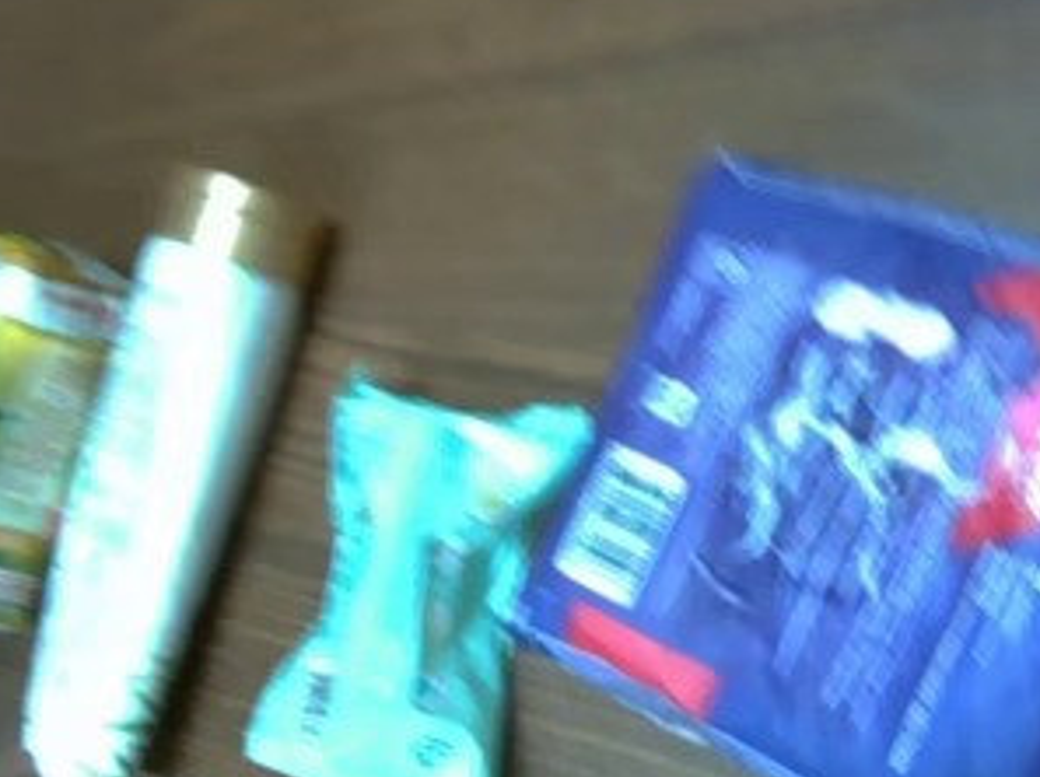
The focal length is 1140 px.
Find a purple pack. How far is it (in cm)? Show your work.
Position in the image: (852, 551)
Opposite edges: (763, 774), (987, 227)
Span in the image = √((987 - 763)² + (774 - 227)²) = 591 px
Actual span ≈ 12.7 cm
Distance from the camera = focal length × actual span / span in the image = 1140 × 12.7 / 591 = 24.5 cm
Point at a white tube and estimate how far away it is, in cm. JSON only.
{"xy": [215, 309], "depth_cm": 35.1}
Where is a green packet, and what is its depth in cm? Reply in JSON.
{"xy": [376, 722], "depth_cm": 31.4}
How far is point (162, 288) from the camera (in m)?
0.356
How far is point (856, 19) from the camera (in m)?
0.320
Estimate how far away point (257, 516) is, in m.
0.381
